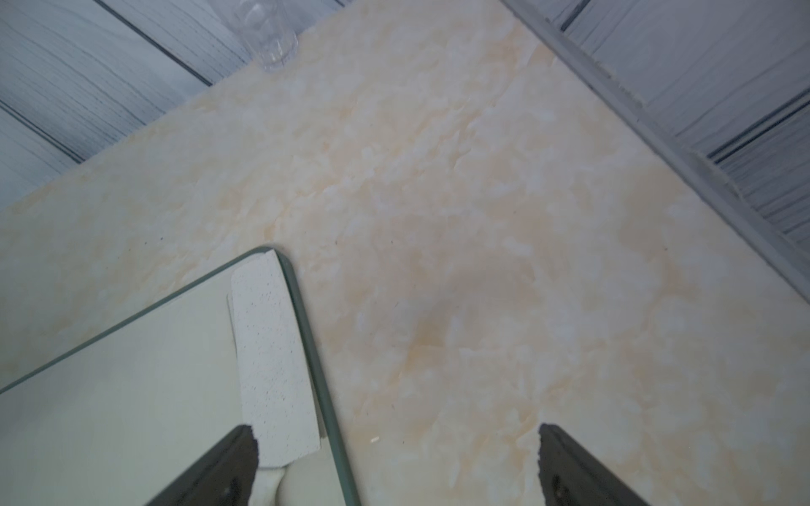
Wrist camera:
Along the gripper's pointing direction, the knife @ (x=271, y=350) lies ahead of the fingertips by 13.1 cm.
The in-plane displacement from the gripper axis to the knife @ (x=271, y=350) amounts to 11.8 cm left and 9.3 cm down.
